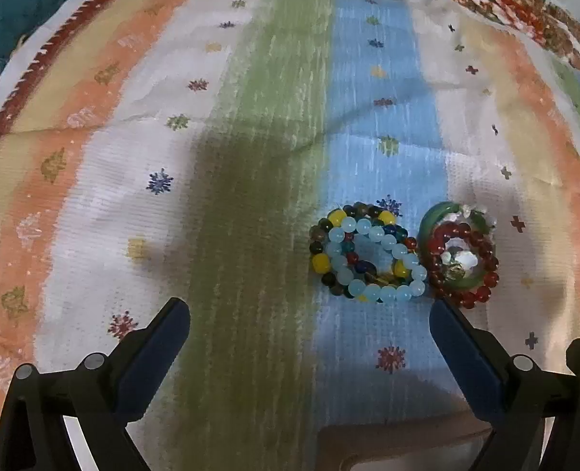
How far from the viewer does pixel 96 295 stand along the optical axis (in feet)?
0.597

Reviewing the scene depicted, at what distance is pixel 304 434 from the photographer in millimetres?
164

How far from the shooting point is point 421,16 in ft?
1.112

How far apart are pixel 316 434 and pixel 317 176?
19.2 centimetres

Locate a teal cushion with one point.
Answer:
(27, 7)

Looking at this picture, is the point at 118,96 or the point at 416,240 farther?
the point at 118,96

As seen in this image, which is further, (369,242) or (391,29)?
(391,29)

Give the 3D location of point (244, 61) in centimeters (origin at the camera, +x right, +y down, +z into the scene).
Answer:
(-5.2, -18.4, 27.3)

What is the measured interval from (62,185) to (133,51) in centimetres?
19.3

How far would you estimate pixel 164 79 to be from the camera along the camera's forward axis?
0.259m

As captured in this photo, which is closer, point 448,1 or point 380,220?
point 380,220

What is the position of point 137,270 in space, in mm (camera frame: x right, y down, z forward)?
(-111, 26, 192)

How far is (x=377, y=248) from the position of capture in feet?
0.697

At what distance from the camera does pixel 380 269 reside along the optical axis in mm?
209

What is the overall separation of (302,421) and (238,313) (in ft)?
0.279

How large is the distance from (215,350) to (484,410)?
159mm

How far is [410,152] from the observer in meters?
0.243

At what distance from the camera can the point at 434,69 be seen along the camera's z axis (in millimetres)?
294

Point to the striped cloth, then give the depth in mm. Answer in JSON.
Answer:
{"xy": [122, 170], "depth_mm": 219}
